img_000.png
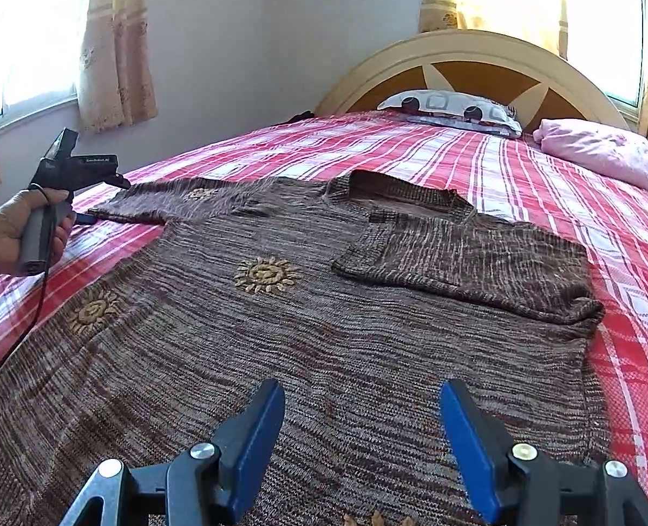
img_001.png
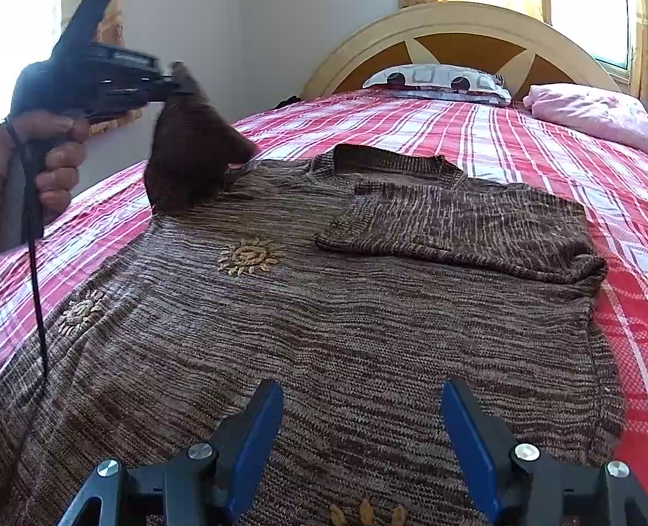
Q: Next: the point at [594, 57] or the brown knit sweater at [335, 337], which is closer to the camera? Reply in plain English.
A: The brown knit sweater at [335, 337] is the nearer one.
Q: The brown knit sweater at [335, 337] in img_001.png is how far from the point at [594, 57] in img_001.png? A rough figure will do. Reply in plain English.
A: Looks like 6 ft.
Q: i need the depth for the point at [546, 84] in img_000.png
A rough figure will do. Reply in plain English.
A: The depth is 4 ft.
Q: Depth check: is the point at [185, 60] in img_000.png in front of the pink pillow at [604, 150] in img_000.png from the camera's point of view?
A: No.
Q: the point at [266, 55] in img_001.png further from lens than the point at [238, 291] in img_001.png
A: Yes.
